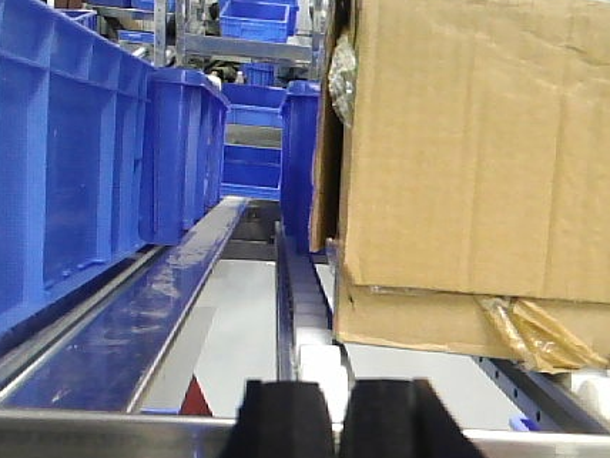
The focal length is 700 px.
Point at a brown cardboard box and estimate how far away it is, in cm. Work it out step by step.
Pixel: (566, 197)
Edge pixels: (549, 369), (566, 1)
Span in the image = √((566 - 549)² + (369 - 1)²) = 368 px
Real span ≈ 18.9 cm
Depth = focal length × real span / span in the image = 700 × 18.9 / 368 = 36.0 cm
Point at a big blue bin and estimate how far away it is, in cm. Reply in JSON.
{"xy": [185, 116], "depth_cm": 65.1}
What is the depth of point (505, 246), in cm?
36.6
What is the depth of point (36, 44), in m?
0.341
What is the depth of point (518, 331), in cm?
37.1
